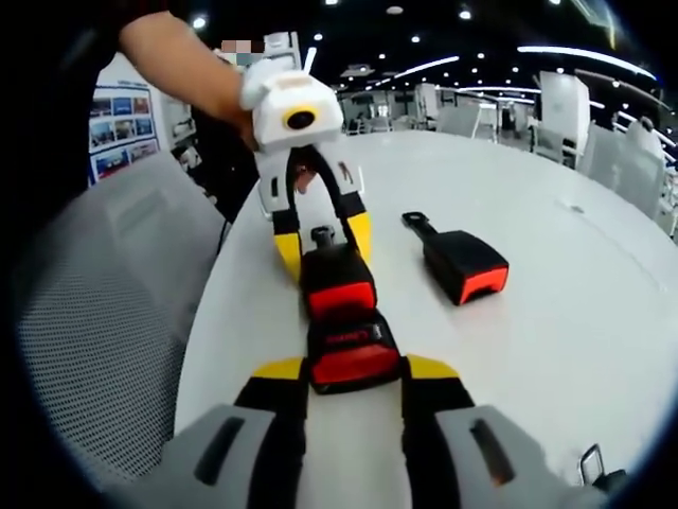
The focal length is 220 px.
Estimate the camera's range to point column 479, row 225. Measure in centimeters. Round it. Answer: 24cm
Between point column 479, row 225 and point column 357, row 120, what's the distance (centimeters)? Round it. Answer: 606cm
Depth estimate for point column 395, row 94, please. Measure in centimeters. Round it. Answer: 500cm
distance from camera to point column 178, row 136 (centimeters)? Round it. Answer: 158cm
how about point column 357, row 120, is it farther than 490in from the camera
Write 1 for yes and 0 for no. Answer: 0
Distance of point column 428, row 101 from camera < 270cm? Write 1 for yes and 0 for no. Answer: 0
